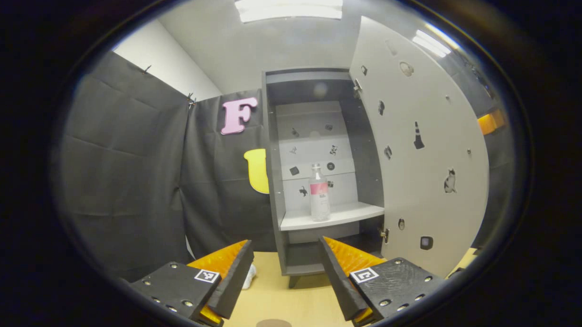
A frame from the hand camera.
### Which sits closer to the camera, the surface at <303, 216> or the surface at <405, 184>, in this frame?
Pretty sure it's the surface at <405, 184>.

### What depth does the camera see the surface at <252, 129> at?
Looks like 42.4in.

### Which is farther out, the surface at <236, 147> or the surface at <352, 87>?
Probably the surface at <236, 147>.

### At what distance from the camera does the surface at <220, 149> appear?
The camera is 40.9in from the surface at <220, 149>.

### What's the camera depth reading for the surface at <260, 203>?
I'd estimate 36.7in.

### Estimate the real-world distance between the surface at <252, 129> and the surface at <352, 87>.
Just about 30.4in.

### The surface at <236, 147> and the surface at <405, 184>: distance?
The distance is about 40.3in.

